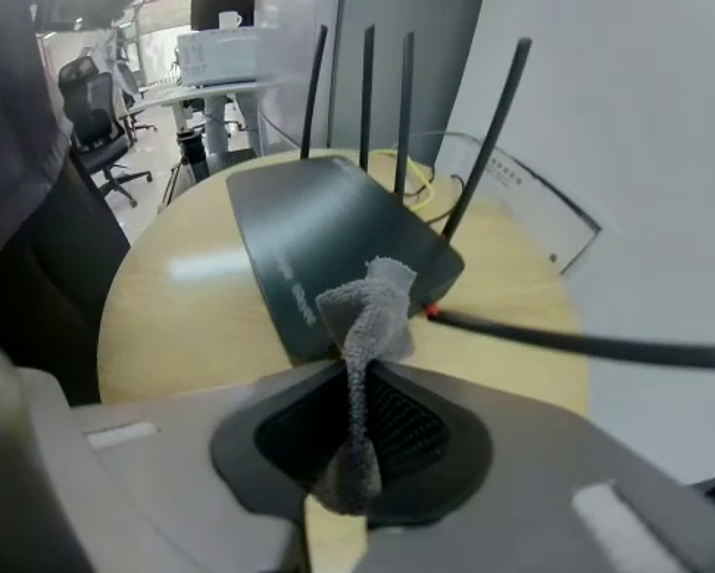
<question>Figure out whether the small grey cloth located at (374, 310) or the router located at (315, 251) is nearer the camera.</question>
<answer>the small grey cloth</answer>
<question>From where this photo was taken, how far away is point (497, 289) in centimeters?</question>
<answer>24.5 centimetres</answer>
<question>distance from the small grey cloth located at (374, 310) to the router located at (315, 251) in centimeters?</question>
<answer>9.2 centimetres</answer>
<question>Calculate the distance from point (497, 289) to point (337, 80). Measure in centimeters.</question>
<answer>49.3 centimetres</answer>
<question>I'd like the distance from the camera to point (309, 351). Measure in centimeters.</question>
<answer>13.8 centimetres</answer>
